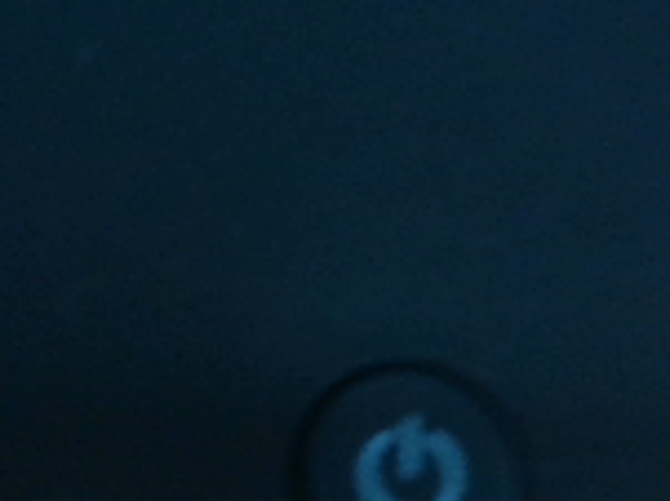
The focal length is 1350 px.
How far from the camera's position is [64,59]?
0.081 m

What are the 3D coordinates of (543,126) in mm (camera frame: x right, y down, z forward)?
(13, -8, 83)

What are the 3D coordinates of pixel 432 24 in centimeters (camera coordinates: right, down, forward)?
(0.6, -1.4, 8.5)

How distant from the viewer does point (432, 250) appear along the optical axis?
7.9cm

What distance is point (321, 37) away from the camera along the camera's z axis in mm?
83

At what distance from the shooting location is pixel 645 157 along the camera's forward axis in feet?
0.272

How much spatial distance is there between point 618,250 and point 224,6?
0.092 feet

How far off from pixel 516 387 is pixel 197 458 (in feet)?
0.060

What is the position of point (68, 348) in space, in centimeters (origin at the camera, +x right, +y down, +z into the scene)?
(-1.4, 0.5, 7.4)

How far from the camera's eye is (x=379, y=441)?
0.243 feet

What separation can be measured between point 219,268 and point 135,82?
0.042 ft

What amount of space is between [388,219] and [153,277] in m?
0.014

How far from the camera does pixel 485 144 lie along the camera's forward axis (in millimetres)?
82

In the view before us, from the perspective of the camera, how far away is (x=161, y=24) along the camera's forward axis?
82 mm

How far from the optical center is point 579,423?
0.249 ft

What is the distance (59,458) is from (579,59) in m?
0.040

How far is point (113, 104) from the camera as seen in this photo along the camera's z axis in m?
0.080

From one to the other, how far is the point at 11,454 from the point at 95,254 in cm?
1.2
